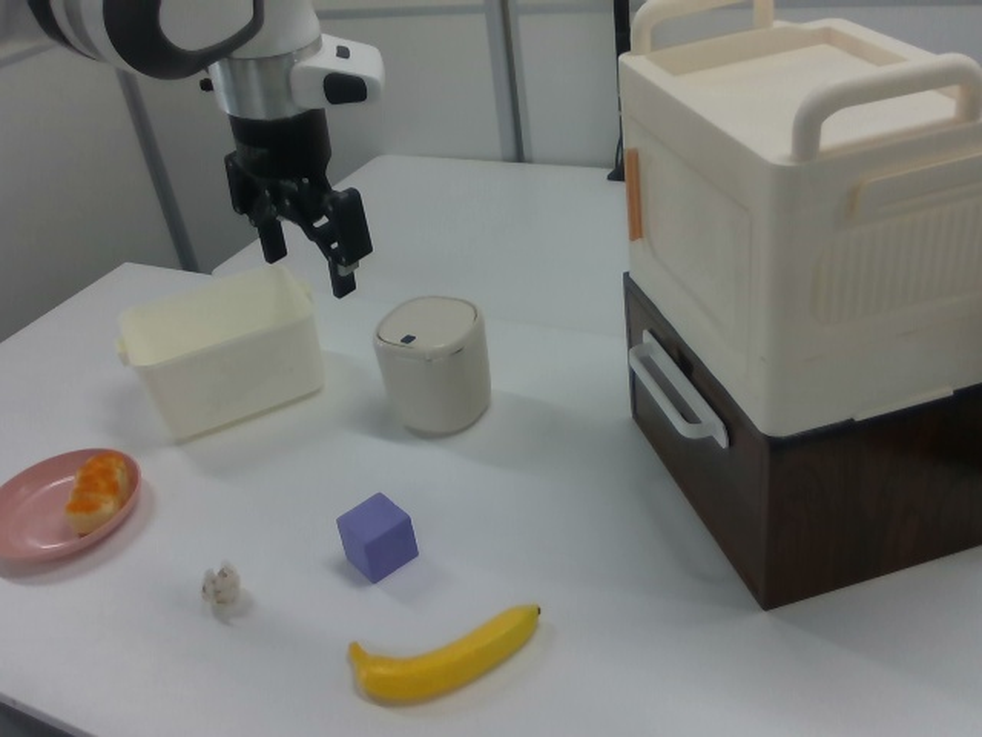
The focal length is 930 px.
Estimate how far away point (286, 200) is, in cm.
76.8
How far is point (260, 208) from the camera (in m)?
0.81
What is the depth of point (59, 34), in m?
0.63
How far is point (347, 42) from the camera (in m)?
0.73
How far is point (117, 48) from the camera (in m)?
0.59
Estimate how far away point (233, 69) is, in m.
0.68
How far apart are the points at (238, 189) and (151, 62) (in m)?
0.23
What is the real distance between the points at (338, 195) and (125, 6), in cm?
21.9
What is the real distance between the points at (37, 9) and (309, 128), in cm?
19.9
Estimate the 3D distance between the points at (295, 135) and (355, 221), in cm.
8.3
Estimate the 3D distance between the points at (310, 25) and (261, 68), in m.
0.05
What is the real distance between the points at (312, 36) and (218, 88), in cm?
8.2
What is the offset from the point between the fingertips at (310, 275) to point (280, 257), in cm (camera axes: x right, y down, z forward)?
-3.3, -1.9, 2.3
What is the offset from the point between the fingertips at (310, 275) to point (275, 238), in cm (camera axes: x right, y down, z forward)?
-3.4, -3.5, 0.9
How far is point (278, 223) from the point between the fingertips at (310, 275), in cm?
5.7
